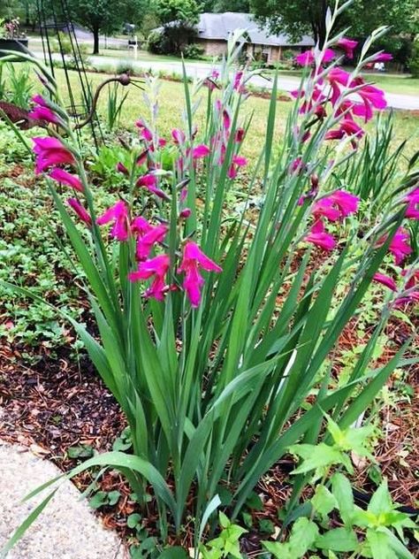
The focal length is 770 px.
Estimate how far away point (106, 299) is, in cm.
63.5
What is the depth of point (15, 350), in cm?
67.8
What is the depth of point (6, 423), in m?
0.662
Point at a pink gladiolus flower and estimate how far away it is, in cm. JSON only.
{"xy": [193, 271], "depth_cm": 61.7}
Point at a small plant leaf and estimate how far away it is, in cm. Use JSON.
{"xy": [338, 540], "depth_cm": 62.5}
